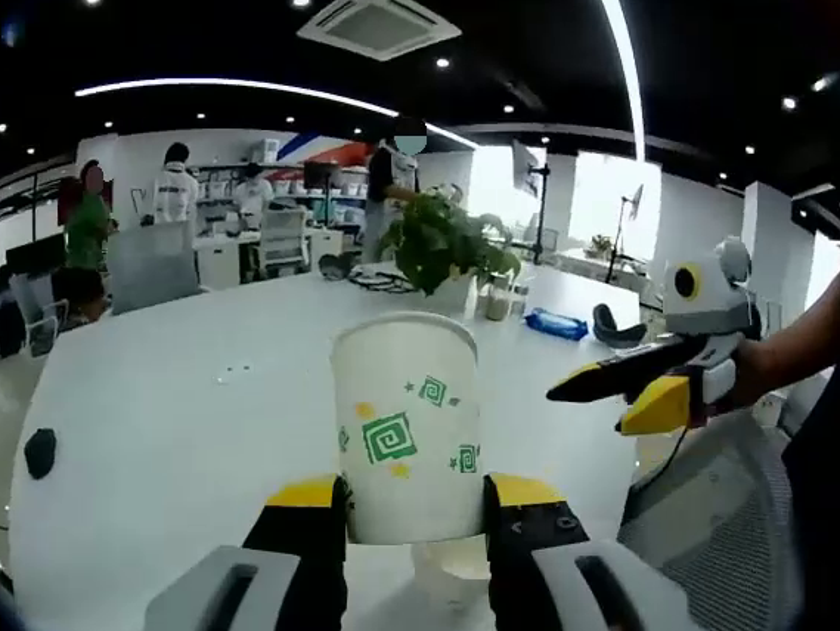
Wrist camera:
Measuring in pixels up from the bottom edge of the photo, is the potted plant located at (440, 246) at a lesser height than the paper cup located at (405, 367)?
no
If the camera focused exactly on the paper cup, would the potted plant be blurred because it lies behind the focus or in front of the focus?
behind the focus
